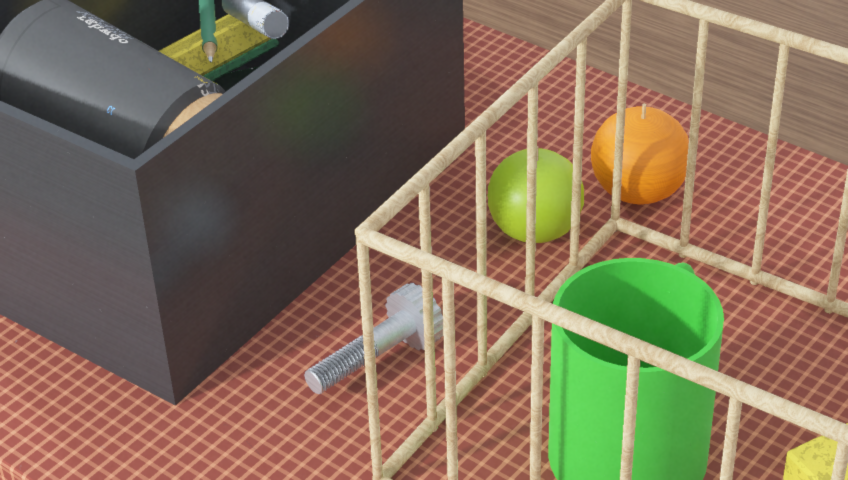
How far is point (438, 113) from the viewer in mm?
1105

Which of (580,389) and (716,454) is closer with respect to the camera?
(580,389)

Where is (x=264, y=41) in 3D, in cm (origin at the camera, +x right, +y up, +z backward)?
(-10.4, 12.9, -108.7)

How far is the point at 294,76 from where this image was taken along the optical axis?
95.0 cm

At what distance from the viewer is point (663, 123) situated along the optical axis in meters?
1.070

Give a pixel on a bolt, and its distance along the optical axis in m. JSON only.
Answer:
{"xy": [386, 338], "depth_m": 0.971}

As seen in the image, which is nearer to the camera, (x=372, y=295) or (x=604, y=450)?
(x=604, y=450)

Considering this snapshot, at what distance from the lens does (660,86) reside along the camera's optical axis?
105.88 inches

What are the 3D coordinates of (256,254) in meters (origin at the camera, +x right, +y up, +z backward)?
(-0.098, -0.009, -0.982)

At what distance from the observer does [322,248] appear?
1.042 meters

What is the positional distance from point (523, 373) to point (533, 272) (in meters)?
0.060

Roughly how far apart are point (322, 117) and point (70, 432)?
0.233 metres

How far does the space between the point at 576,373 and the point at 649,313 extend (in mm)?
84

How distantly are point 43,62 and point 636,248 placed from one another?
38.4 cm

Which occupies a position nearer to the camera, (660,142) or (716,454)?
(716,454)

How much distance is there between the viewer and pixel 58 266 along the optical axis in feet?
3.145

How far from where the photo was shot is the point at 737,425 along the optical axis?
723 mm

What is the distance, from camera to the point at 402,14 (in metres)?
1.023

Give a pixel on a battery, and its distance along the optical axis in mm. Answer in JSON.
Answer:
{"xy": [258, 16], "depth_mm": 1044}
